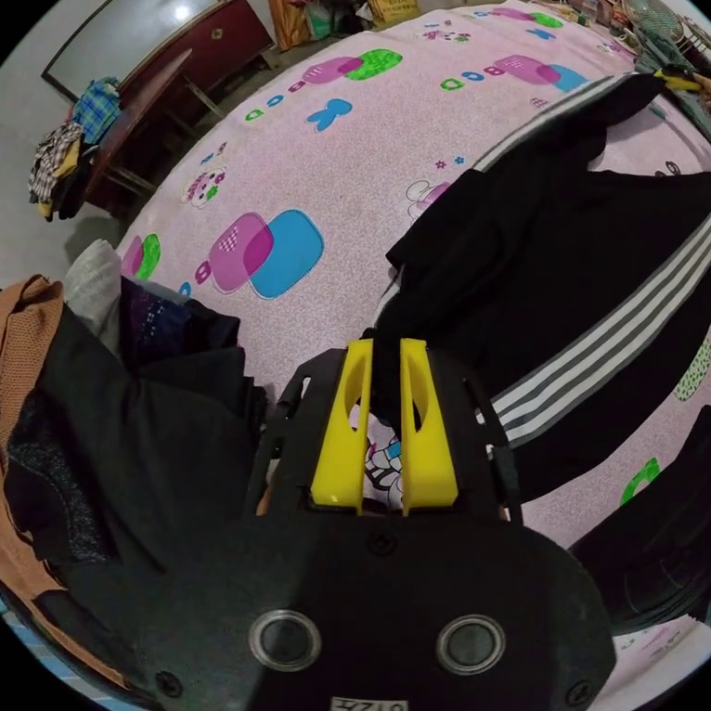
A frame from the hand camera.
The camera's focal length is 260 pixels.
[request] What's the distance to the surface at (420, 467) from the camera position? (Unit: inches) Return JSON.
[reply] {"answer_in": 2.7}
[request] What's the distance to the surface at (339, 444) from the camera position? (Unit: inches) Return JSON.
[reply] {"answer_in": 3.0}
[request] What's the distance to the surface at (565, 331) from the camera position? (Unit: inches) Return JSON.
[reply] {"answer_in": 8.1}
